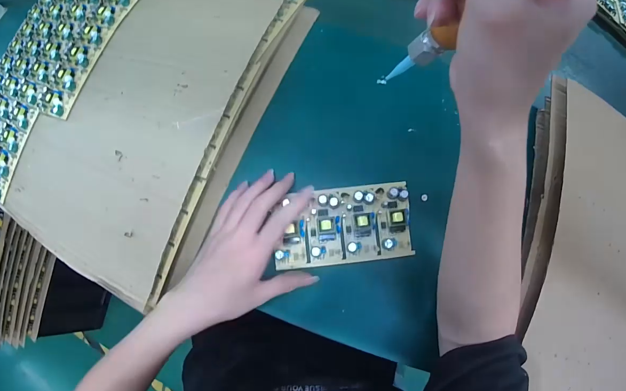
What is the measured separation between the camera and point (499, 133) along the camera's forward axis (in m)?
0.129

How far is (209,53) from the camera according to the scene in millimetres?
312

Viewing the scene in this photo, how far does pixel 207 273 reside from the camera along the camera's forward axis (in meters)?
0.274

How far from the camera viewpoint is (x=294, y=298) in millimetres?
318

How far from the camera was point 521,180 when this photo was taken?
14.8cm

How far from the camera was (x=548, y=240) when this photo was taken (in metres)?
0.270

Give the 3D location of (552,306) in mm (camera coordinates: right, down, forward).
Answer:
(224, 98, 233)

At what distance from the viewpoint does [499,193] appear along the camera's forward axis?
152 millimetres

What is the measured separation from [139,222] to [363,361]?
13.09 inches

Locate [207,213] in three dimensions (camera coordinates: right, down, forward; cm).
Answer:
(-10.9, 1.8, 32.8)

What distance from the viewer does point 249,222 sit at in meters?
0.293

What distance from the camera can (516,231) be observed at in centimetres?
17.9

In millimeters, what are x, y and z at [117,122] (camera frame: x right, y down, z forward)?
(-210, -82, 305)
